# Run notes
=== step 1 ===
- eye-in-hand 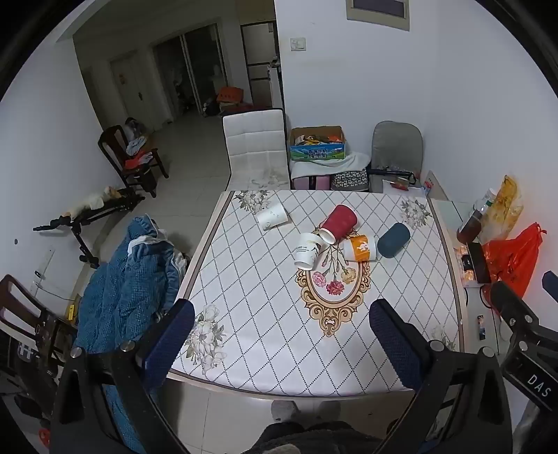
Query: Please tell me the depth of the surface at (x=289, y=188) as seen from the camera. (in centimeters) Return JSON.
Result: {"result_cm": 132.9}
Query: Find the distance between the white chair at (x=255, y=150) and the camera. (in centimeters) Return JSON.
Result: {"result_cm": 134.3}
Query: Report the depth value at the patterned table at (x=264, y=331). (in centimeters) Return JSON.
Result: {"result_cm": 51.5}
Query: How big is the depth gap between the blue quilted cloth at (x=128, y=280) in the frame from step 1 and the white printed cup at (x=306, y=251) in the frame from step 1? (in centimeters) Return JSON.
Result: {"result_cm": 28.4}
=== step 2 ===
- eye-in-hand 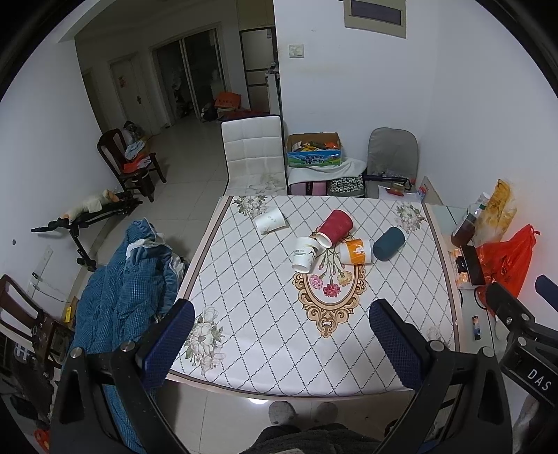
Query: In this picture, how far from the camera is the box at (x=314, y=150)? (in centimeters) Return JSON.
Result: {"result_cm": 127.8}
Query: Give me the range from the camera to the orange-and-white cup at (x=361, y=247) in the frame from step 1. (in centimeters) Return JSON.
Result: {"result_cm": 56.6}
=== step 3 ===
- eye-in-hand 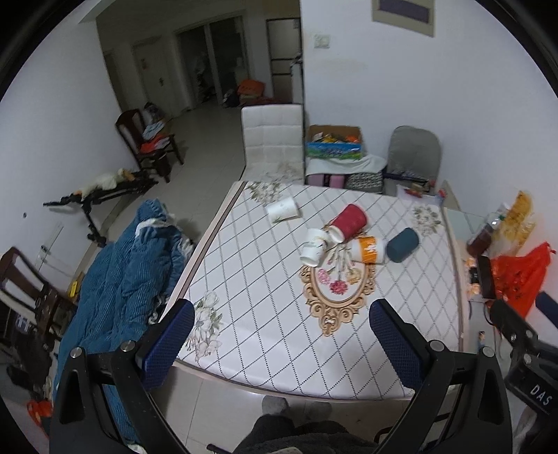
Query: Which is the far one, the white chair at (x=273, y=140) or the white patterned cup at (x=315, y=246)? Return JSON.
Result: {"result": "white chair"}
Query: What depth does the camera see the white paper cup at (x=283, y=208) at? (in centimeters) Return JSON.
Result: {"result_cm": 68.4}
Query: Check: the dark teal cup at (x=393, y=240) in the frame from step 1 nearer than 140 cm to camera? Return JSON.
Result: {"result": true}
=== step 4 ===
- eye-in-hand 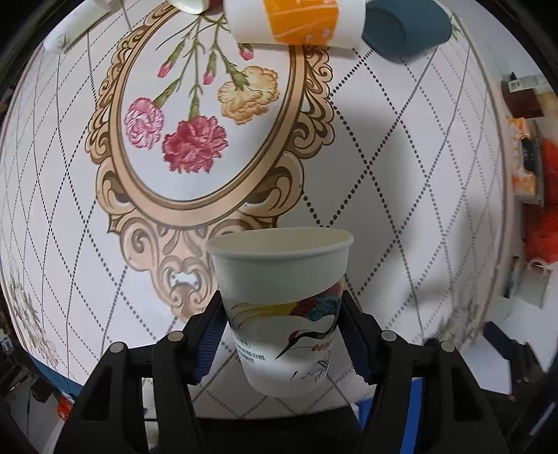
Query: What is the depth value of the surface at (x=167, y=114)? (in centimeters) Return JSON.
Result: {"result_cm": 12.9}
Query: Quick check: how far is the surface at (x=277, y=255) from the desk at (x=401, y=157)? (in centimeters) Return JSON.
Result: {"result_cm": 15.2}
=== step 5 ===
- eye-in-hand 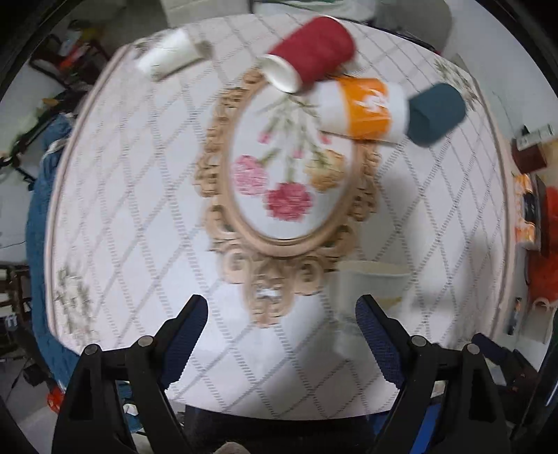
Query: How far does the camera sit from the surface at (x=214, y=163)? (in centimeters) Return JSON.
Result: {"result_cm": 23.2}
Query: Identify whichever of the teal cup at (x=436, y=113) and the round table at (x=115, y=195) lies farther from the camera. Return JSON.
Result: {"result": "round table"}
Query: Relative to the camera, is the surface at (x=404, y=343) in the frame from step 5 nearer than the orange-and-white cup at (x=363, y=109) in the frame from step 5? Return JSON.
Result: {"result": true}
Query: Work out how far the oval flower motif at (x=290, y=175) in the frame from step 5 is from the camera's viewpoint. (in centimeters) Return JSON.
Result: {"result_cm": 23.0}
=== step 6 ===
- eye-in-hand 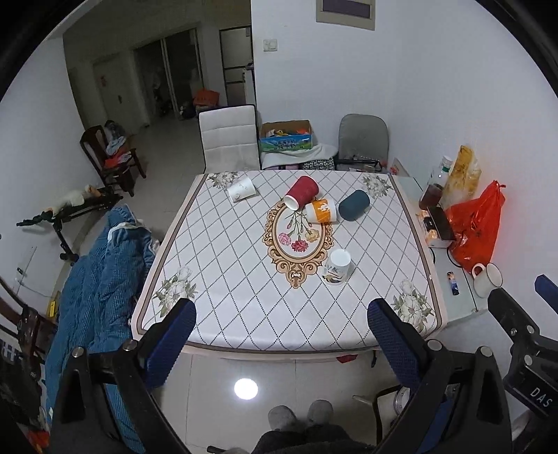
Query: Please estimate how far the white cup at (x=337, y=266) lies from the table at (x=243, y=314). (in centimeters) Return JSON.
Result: {"result_cm": 25.8}
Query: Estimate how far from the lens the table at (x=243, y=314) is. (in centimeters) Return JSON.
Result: {"result_cm": 50.7}
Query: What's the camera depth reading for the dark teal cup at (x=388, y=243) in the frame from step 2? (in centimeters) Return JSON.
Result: {"result_cm": 60.7}
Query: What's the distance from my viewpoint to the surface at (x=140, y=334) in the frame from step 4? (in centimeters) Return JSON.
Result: {"result_cm": 15.1}
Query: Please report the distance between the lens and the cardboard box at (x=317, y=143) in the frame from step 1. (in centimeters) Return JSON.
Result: {"result_cm": 125.4}
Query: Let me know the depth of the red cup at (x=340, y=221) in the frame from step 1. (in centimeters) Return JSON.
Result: {"result_cm": 63.3}
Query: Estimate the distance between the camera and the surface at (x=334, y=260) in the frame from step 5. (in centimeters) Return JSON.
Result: {"result_cm": 22.2}
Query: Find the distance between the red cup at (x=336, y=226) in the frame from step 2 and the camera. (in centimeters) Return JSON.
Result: {"result_cm": 65.3}
